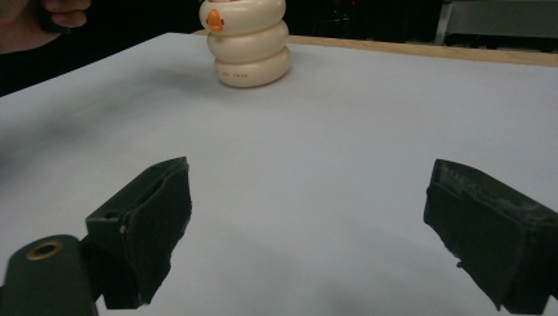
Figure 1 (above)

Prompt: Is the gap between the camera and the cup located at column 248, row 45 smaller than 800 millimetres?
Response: yes

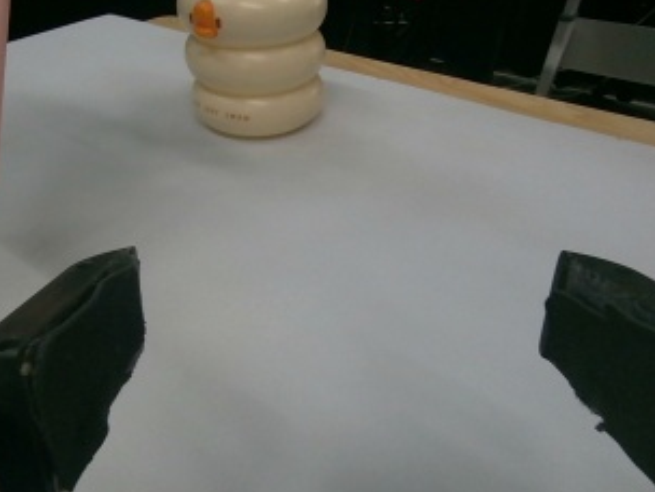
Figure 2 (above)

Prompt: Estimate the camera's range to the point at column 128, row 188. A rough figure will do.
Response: 290 millimetres, roughly.

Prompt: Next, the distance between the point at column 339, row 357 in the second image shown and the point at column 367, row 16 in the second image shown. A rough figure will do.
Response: Around 1611 millimetres, point to point.

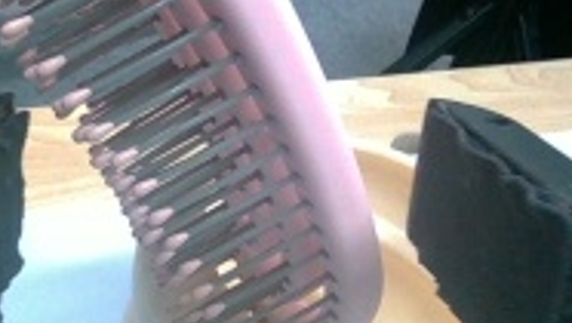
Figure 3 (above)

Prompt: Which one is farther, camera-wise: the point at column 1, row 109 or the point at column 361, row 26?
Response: Farther: the point at column 361, row 26

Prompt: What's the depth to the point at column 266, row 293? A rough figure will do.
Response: 94 millimetres or so.

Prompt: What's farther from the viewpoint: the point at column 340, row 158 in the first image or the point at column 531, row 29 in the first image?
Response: The point at column 531, row 29 in the first image is the more distant one.

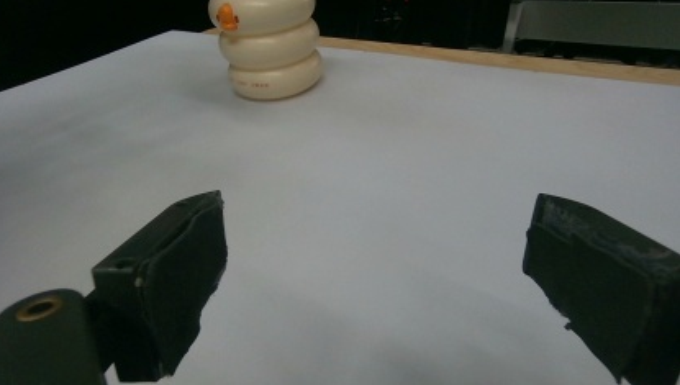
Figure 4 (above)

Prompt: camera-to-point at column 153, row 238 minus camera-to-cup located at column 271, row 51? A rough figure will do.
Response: Around -263 millimetres, I think.

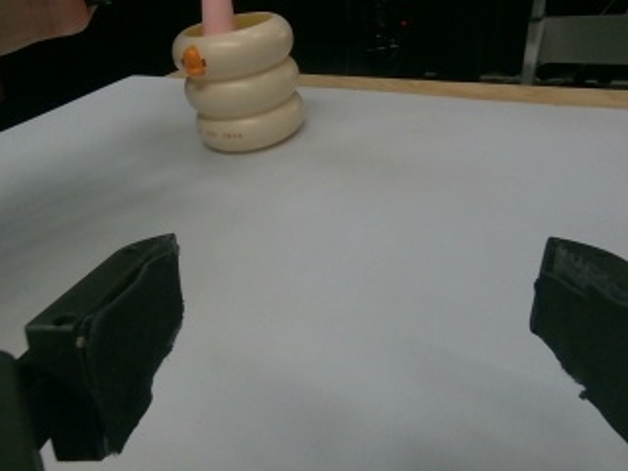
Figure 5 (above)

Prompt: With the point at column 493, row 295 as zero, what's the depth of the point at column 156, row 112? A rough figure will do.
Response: Looks like 297 millimetres.

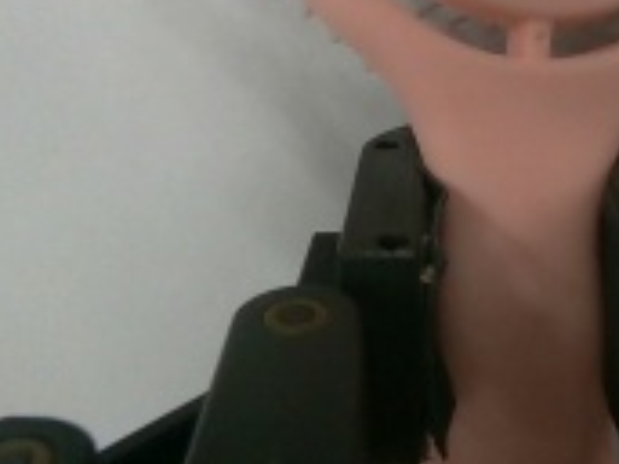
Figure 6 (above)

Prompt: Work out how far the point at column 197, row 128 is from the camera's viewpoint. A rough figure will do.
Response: 114 millimetres or so.

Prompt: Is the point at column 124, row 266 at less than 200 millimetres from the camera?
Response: yes

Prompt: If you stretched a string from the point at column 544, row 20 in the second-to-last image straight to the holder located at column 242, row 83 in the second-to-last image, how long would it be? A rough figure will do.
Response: I get 1508 millimetres.

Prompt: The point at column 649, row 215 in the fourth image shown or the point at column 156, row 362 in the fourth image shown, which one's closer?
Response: Going with the point at column 156, row 362 in the fourth image shown.

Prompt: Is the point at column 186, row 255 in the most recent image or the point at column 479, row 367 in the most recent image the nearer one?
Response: Pretty sure it's the point at column 479, row 367 in the most recent image.

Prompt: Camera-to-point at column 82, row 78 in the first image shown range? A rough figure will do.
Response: Close to 480 millimetres.

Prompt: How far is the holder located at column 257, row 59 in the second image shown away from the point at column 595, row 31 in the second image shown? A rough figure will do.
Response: About 1514 millimetres apart.

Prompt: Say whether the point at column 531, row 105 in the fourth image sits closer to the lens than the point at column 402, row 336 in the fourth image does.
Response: no

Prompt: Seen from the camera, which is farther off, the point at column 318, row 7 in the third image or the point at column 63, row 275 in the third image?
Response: The point at column 318, row 7 in the third image is farther.

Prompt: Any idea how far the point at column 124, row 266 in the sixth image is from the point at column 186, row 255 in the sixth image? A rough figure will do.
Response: Estimated: 9 millimetres.

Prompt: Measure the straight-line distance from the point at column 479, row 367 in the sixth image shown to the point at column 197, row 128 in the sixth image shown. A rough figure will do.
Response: Approximately 57 millimetres.

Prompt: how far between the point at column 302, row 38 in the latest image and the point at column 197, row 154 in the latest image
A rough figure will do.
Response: The distance is about 22 millimetres.

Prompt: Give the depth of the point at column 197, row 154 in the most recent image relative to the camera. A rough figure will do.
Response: About 115 millimetres.

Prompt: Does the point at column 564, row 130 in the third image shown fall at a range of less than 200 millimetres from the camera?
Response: no

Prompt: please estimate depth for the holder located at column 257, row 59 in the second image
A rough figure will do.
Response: About 303 millimetres.

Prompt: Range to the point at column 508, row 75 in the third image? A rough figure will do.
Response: It's 533 millimetres away.

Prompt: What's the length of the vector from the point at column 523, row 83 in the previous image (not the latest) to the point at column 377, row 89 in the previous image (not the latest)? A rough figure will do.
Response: Roughly 1305 millimetres.

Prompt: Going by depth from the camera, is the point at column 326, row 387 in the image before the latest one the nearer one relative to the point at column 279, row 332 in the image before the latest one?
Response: yes

